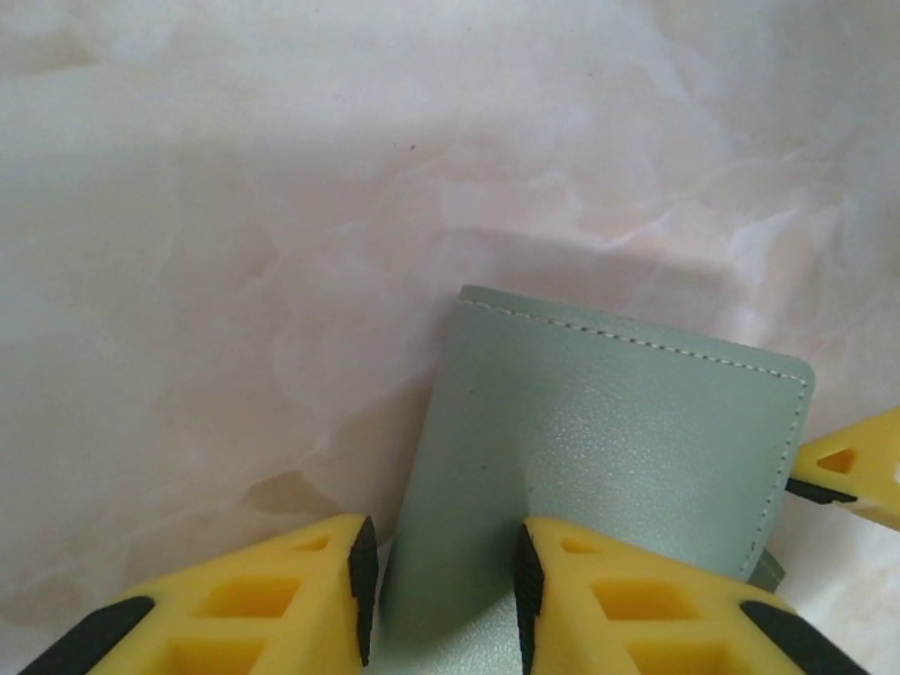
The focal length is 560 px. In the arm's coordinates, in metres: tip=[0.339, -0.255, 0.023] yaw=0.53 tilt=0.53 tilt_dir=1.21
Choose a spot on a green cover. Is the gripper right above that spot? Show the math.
Green cover: pixel (644, 435)
Going straight down, the gripper lands at: (445, 544)
Offset right in the picture ≈ 0.031 m
Offset up in the picture ≈ 0.019 m
Picture right, in the arm's axes = (cos(yaw), sin(yaw)) = (cos(0.53), sin(0.53)) = (0.863, 0.506)
Picture up, in the arm's axes = (-sin(yaw), cos(yaw)) = (-0.506, 0.863)
Move = offset right · picture right + offset up · picture up = 0.031 · (0.863, 0.506) + 0.019 · (-0.506, 0.863) = (0.017, 0.032) m
New position = tip + move = (0.339, -0.255) + (0.017, 0.032) = (0.356, -0.223) m
Length of the move = √(0.017² + 0.032²) = 0.036 m
Lined up (within 0.02 m)? 0.036 ≥ 0.02, so no
